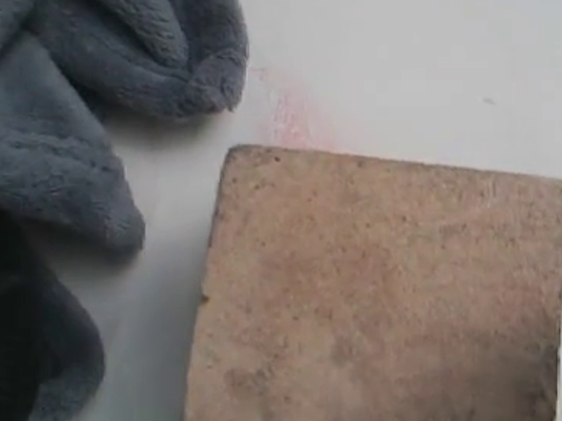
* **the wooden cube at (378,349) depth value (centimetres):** 16
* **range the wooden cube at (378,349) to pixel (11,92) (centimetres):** 13
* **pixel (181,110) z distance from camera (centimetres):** 23
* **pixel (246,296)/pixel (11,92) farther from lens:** pixel (11,92)
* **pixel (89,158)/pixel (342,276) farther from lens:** pixel (89,158)
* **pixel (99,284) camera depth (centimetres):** 26
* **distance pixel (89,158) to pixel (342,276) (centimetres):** 9
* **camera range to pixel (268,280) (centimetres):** 16
